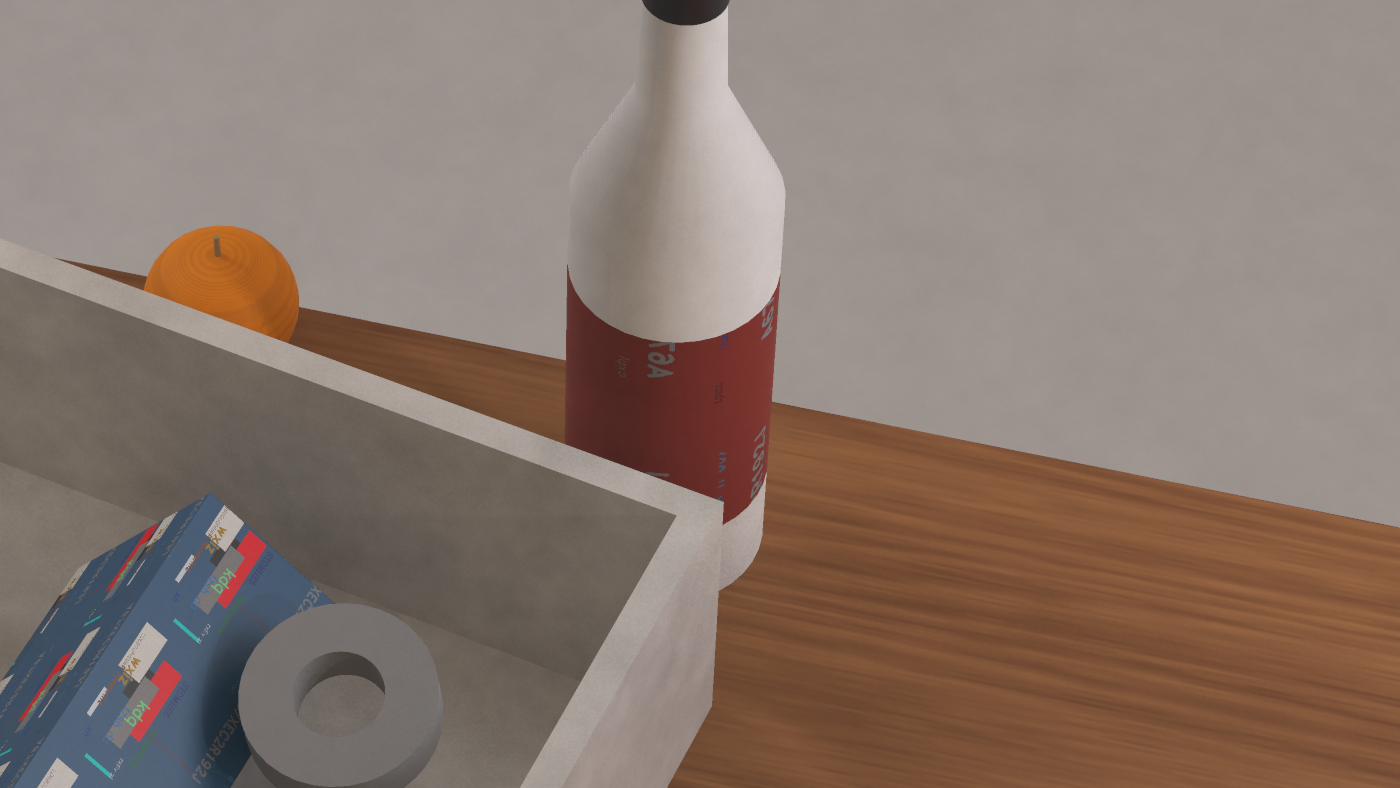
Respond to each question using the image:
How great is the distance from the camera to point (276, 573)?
62.68 inches

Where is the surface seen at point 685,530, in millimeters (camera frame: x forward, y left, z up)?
(1577, 5, -47)

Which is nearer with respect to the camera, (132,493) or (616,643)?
(616,643)

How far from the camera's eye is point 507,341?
3023 mm

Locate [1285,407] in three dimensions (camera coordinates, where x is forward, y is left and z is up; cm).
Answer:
(300.8, -38.7, -0.9)

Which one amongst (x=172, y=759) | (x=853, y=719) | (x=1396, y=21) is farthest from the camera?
(x=1396, y=21)

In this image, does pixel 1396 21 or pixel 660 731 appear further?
pixel 1396 21

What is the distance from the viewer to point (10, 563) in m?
1.706

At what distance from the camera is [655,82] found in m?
1.530

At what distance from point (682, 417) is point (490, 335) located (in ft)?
4.620

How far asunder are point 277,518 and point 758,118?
1508 mm

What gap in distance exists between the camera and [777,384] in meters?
3.006

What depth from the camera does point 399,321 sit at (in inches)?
119.34

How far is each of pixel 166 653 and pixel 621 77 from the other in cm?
166.3

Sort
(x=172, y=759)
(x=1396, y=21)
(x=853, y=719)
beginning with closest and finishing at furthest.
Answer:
(x=172, y=759)
(x=853, y=719)
(x=1396, y=21)

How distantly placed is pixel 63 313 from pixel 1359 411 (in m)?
1.514

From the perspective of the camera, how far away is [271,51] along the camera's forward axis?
318.9cm

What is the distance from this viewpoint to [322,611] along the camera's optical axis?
5.126ft

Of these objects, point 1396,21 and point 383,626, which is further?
point 1396,21

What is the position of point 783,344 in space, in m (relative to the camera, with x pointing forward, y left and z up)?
(3.029, -0.056, 0.033)

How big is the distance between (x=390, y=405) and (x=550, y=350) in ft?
4.626

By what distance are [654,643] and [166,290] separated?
0.288 meters

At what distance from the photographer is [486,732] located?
1663mm
